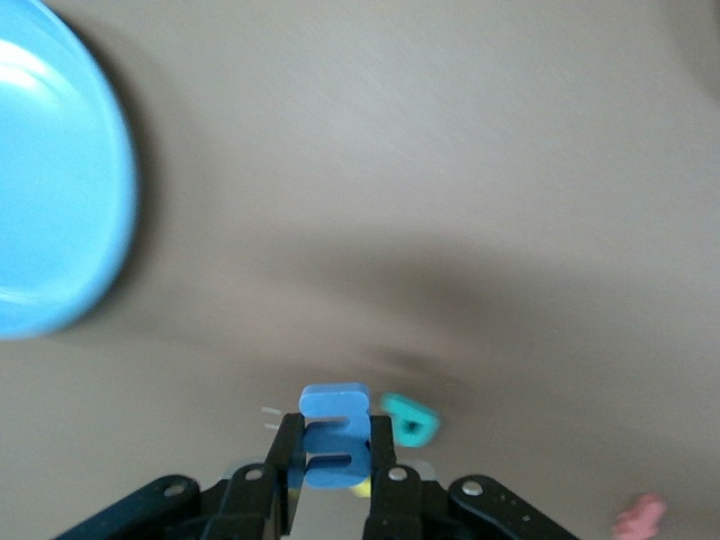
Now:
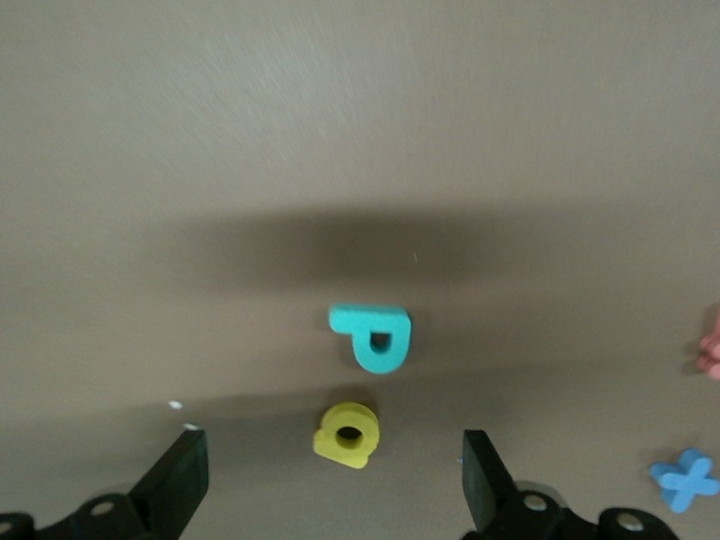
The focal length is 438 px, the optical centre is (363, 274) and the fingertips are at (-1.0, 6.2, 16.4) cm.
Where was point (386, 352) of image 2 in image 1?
[414, 434]
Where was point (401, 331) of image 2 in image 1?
[428, 426]
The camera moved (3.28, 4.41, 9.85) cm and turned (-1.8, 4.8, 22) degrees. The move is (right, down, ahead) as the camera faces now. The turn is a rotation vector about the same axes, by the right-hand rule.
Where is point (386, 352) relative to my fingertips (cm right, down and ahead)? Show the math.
Same point in image 1: (414, 434)
Lens distortion: small
Corrected for the turn = (414, 434) rotated by (1.8, -4.8, -22) degrees = (430, 394)
Parallax in x = 430 - 386 = 44 px
Pixels from centre = 430 - 363 = 67 px
Depth = (focal length * move right - pixels from centre * move ahead) / parallax = (438 * 3.28 - 67 * 9.85) / 44 = (1436.64 - 659.95) / 44 = 776.69 / 44 = 17.7 cm
Right of the camera = (x - centre x) * depth / focal length = (386 - 363) * 17.7 / 438 = 0.9 cm
Down from the camera = (y - centre y) * depth / focal length = (352 - 274) * 17.7 / 438 = 3.2 cm
From the fingertips = (right, down, depth) - fingertips = (0.9, 3.2, 17.7) - (-1.0, 6.2, 16.4) = (1.9, -3.0, 1.3) cm
Would the fingertips close on that exact spot? no
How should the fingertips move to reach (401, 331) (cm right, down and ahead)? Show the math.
Same point in image 1: (428, 426)
Lens distortion: small
Corrected for the turn = (428, 426) rotated by (1.8, -4.8, -22) degrees = (440, 381)
Parallax in y = 381 - 331 = 50 px
Pixels from centre = 381 - 274 = 107 px
Depth = (focal length * move down - pixels from centre * move ahead) / parallax = (438 * 4.41 - 107 * 9.85) / 50 = (1931.58 - 1053.95) / 50 = 877.63 / 50 = 17.6 cm
Right of the camera = (x - centre x) * depth / focal length = (401 - 363) * 17.6 / 438 = 1.5 cm
Down from the camera = (y - centre y) * depth / focal length = (331 - 274) * 17.6 / 438 = 2.3 cm
From the fingertips = (right, down, depth) - fingertips = (1.5, 2.3, 17.6) - (-1.0, 6.2, 16.4) = (2.5, -3.9, 1.2) cm
Would the fingertips close on that exact spot? no
